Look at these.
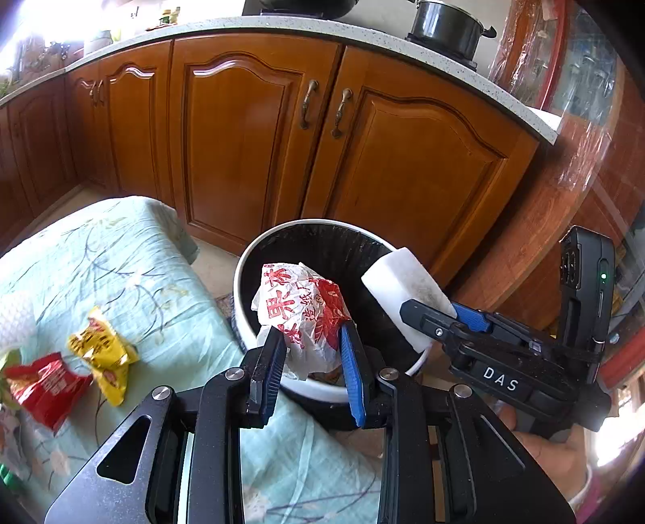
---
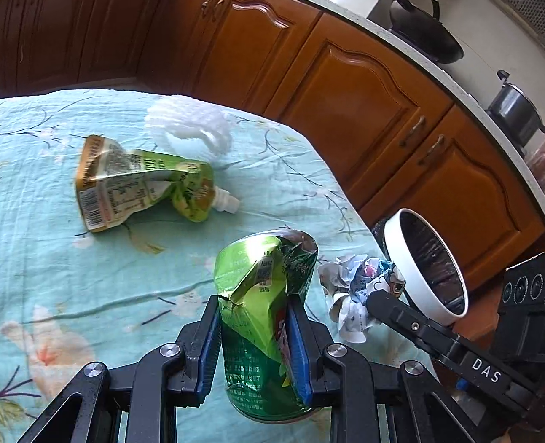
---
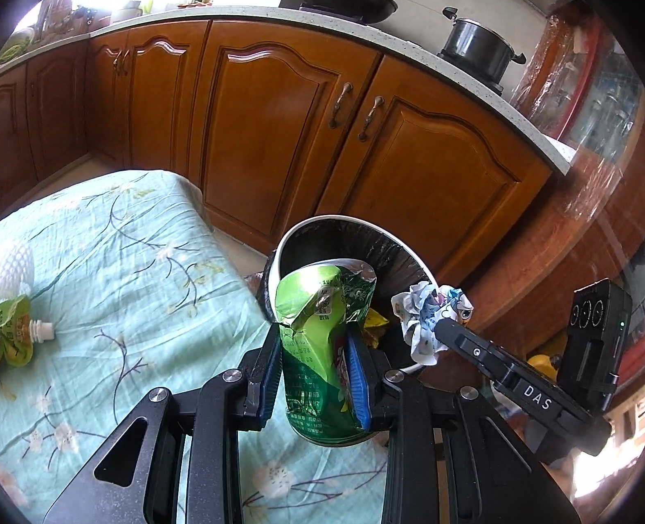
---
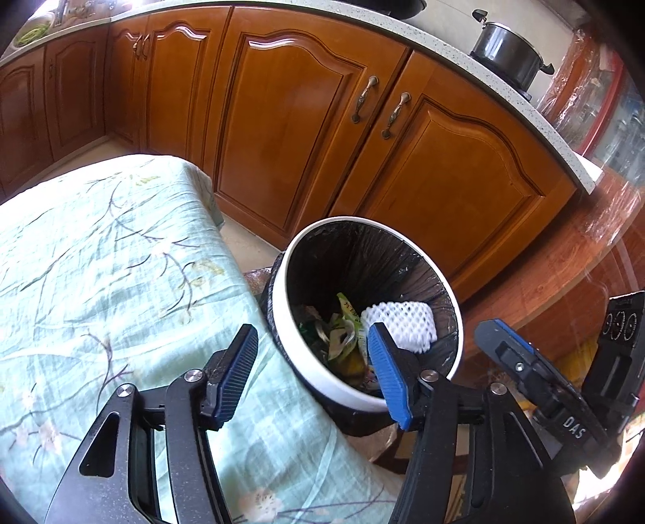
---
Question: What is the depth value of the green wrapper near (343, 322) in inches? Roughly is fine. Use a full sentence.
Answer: Relative to the camera, the green wrapper near (343, 322) sits at a depth of 10 inches.

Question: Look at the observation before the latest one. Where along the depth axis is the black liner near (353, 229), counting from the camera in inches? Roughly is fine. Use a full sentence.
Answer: The z-distance from the camera to the black liner near (353, 229) is 12 inches.

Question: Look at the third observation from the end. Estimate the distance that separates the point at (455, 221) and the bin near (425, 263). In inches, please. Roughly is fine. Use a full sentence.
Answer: The bin near (425, 263) lies at a distance from the point at (455, 221) of about 11 inches.

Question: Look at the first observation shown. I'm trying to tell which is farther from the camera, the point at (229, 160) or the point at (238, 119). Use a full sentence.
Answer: Checking the point at (229, 160) against the point at (238, 119), the farther from the camera turns out to be the point at (229, 160).

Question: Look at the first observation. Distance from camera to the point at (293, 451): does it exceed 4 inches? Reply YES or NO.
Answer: YES

